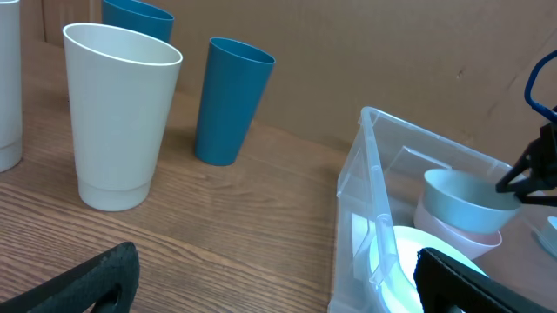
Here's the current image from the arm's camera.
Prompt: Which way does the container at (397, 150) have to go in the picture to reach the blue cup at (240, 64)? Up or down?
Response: Up.

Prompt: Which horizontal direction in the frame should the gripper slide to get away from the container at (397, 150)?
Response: Left.

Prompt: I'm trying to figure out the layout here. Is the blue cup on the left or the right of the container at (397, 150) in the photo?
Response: Left.

